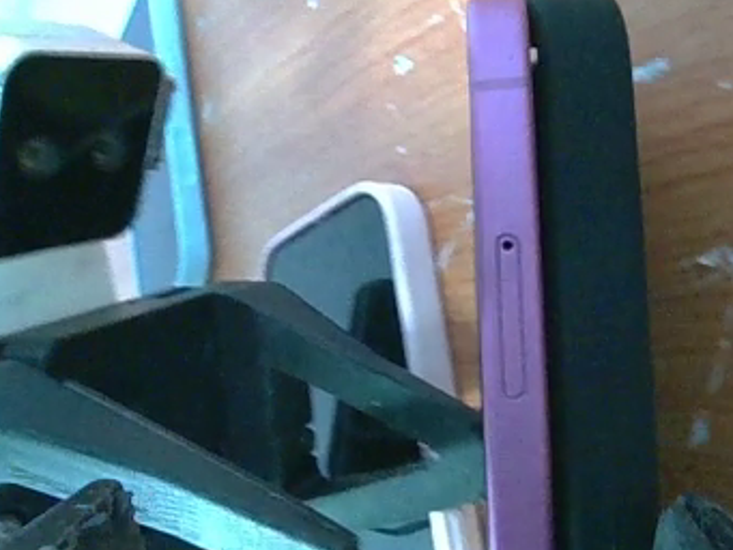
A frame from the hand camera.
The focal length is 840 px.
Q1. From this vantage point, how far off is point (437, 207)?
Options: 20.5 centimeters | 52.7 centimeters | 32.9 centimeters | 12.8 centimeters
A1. 20.5 centimeters

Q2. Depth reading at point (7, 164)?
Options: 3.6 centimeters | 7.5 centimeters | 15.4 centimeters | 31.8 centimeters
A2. 15.4 centimeters

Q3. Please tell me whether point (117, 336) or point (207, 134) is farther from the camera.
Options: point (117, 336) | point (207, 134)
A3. point (207, 134)

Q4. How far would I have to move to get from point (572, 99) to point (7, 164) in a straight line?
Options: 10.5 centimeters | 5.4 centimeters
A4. 10.5 centimeters

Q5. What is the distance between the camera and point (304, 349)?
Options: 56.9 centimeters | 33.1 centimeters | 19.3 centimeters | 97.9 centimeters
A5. 19.3 centimeters

